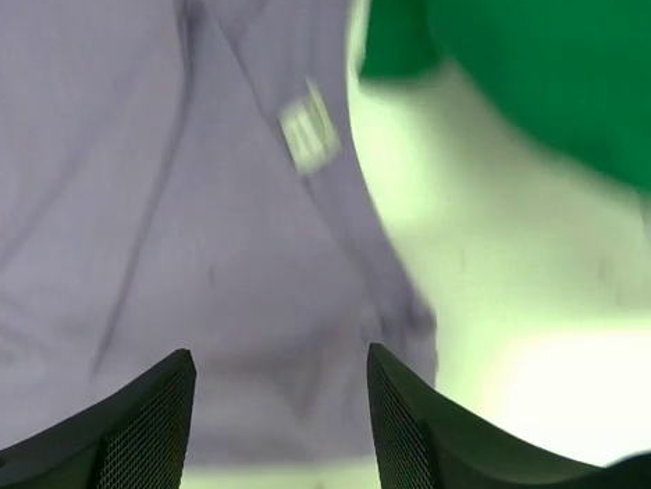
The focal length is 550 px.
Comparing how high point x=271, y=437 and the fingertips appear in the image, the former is lower.
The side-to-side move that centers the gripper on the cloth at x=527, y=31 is 4in right.
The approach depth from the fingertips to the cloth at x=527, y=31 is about 6in.
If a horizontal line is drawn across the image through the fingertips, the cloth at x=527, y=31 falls above it.
